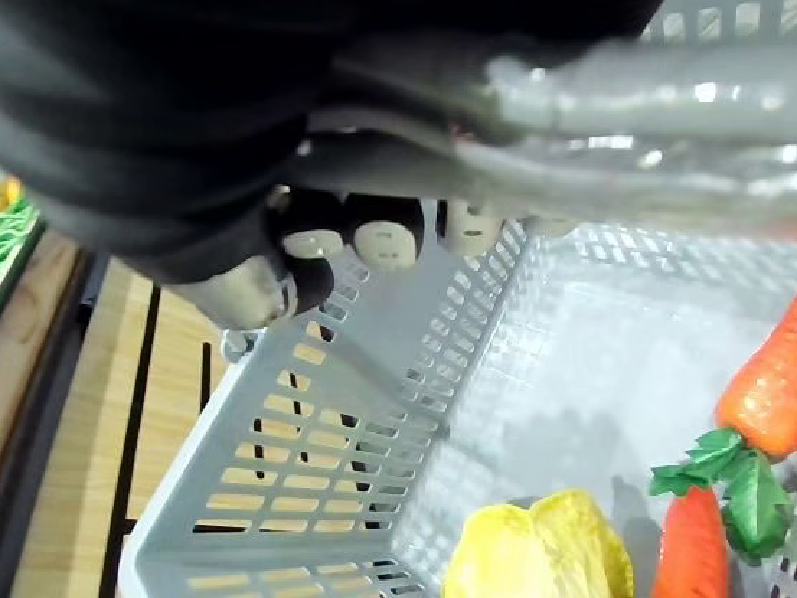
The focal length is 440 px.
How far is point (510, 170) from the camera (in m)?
0.069
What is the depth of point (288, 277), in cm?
10.3
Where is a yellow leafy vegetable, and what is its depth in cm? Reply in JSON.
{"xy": [554, 548], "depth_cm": 26.0}
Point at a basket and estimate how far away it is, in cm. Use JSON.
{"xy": [608, 388], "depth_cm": 28.4}
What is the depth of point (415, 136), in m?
0.073
